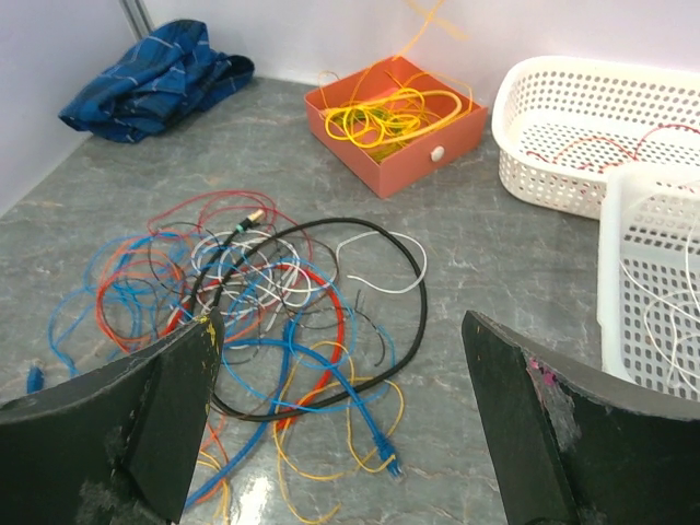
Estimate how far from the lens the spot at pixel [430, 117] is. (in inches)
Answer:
Close to 26.2 inches.
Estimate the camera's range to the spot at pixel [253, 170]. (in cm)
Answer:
Roughly 62.9 centimeters.
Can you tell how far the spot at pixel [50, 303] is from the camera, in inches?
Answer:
Around 20.2 inches.
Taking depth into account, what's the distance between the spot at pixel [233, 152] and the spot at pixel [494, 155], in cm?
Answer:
Just about 39.1 centimeters.
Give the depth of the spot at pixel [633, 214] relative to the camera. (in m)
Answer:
About 0.462 meters from the camera.
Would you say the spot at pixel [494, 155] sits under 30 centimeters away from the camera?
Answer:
No
